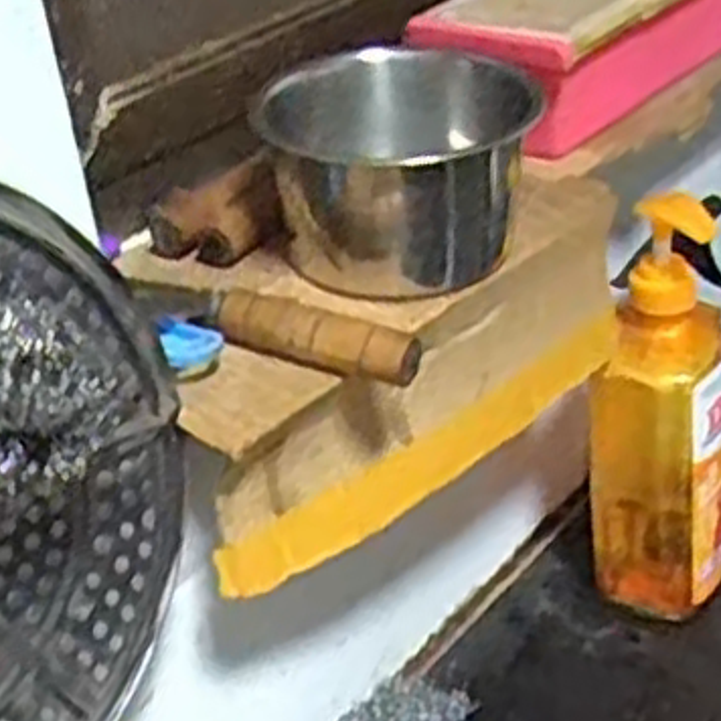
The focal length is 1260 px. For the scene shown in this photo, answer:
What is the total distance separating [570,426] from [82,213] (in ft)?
1.610

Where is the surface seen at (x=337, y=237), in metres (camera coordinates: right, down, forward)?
(-0.011, -0.058, 0.592)

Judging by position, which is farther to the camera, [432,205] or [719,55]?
[719,55]

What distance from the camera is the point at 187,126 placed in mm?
673

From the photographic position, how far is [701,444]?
74.1 cm

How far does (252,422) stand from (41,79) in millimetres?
162

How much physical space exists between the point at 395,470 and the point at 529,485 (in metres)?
0.322

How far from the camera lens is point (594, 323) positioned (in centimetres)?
70.3

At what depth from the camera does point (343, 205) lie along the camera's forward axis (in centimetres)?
57.9

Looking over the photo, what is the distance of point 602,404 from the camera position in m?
0.736

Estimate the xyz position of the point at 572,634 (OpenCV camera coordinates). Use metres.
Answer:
(0.132, 0.172, 0.800)

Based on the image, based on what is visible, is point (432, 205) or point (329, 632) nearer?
point (432, 205)

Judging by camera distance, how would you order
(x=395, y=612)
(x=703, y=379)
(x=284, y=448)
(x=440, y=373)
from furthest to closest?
(x=395, y=612) > (x=703, y=379) > (x=440, y=373) > (x=284, y=448)

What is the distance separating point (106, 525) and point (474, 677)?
34.3 cm

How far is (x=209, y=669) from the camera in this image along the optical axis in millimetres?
648

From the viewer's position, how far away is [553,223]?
652 millimetres

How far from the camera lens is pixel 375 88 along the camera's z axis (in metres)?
0.624

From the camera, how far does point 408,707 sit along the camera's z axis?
733 millimetres

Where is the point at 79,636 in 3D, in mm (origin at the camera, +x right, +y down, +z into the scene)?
(-113, 111, 501)

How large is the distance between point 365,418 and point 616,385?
202 mm

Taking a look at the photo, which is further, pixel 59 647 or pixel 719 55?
pixel 719 55

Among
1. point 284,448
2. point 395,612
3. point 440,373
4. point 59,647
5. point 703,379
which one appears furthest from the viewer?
point 395,612

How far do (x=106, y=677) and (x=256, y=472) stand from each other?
10.5 centimetres
